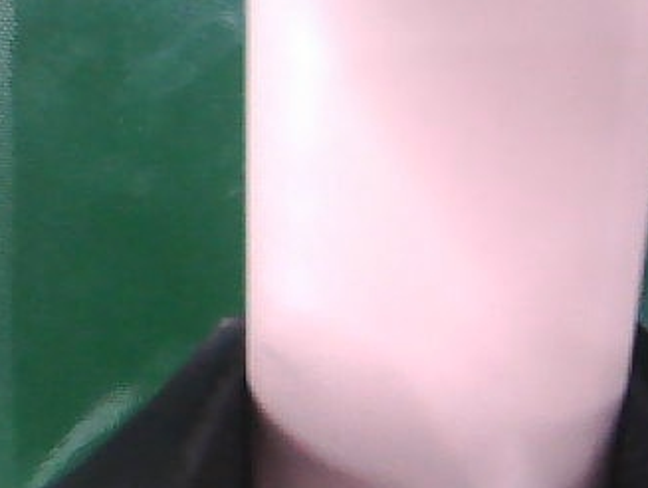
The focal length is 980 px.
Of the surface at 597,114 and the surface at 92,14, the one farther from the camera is the surface at 92,14.
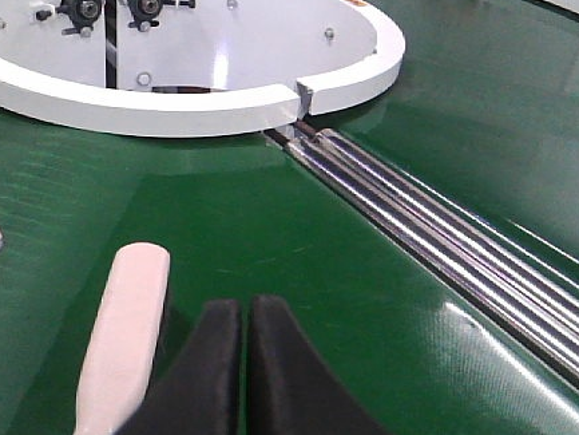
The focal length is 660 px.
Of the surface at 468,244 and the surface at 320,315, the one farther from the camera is the surface at 468,244.
